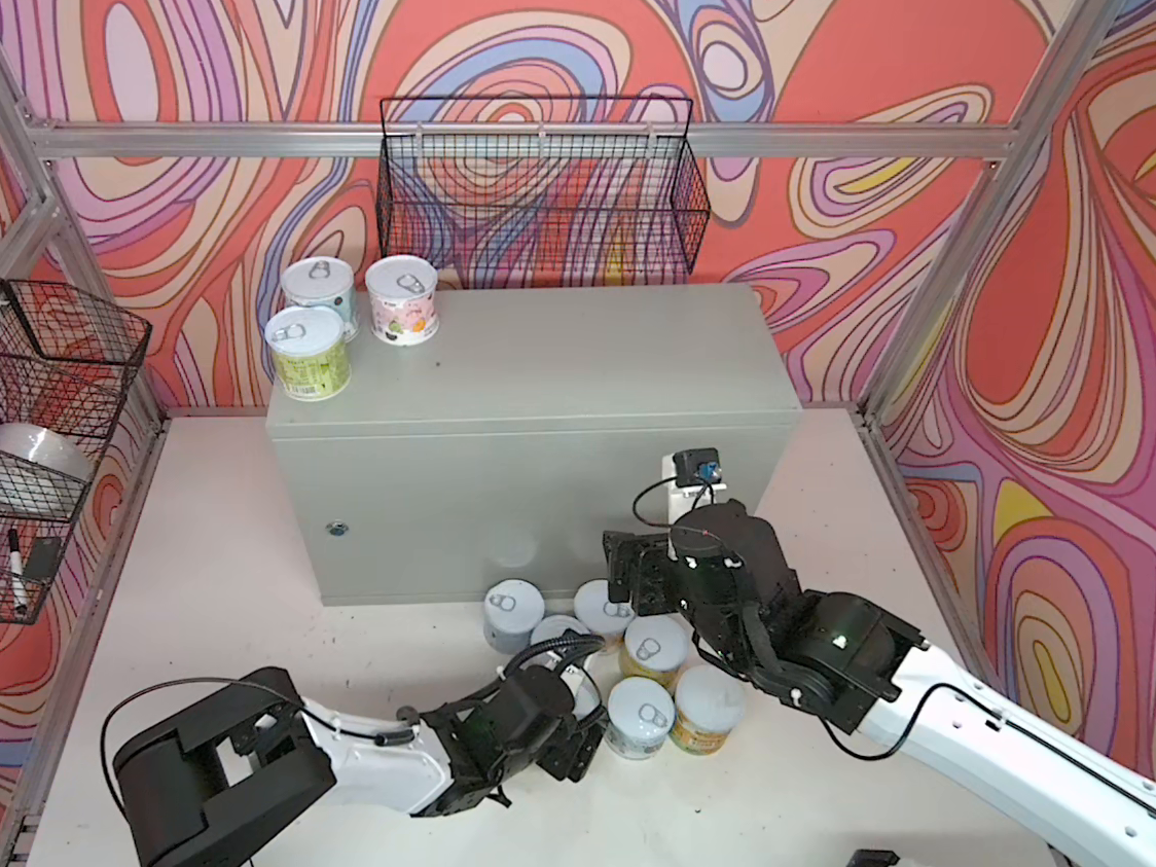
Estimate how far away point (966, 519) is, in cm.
105.8
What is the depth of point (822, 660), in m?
0.496
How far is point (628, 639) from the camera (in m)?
0.912
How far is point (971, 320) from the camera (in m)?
1.051
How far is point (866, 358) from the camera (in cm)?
122.5
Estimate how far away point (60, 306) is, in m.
0.959
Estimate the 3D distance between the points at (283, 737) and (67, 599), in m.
0.668
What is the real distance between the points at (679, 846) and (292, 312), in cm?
69.5
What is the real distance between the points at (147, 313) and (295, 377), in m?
0.518
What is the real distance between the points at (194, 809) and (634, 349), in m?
0.600
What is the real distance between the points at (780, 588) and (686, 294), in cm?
46.8
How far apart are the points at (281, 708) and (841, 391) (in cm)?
112.0
